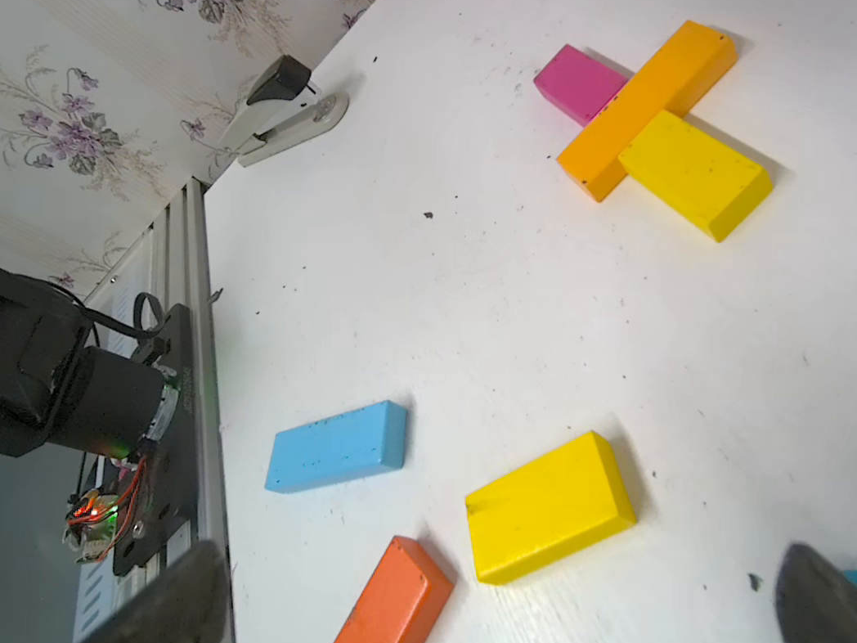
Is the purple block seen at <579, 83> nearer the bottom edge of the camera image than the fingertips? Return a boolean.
False.
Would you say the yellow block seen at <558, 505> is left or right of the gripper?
Right.
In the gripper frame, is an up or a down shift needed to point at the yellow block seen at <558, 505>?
Down.
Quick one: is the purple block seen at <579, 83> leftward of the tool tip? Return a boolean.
False
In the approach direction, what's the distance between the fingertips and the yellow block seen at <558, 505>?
77 millimetres.
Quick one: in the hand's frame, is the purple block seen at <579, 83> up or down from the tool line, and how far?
35 millimetres up.
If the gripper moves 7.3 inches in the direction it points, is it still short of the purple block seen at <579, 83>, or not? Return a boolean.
True
